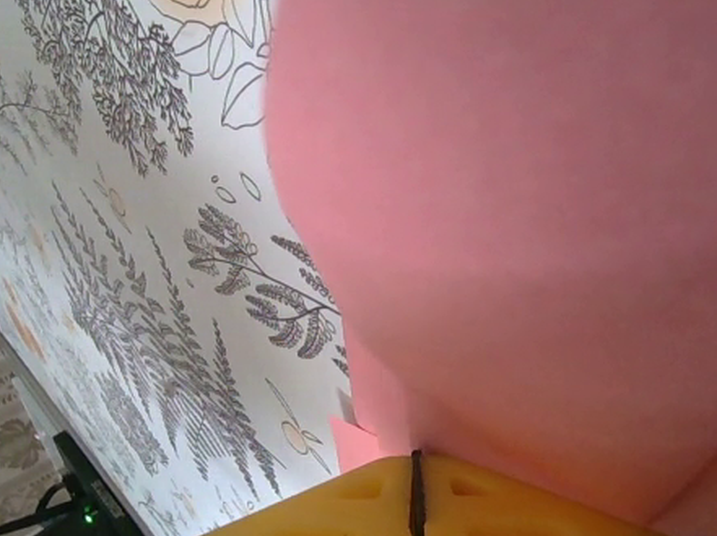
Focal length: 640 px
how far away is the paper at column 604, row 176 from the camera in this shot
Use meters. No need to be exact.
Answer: 0.05 meters
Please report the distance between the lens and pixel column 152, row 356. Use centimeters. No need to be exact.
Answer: 20 centimeters
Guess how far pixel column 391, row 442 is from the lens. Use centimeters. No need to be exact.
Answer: 10 centimeters
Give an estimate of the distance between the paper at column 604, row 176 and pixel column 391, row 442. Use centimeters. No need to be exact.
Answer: 6 centimeters
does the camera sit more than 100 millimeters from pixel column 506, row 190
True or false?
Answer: False
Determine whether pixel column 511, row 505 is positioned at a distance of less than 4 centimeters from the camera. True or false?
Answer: False
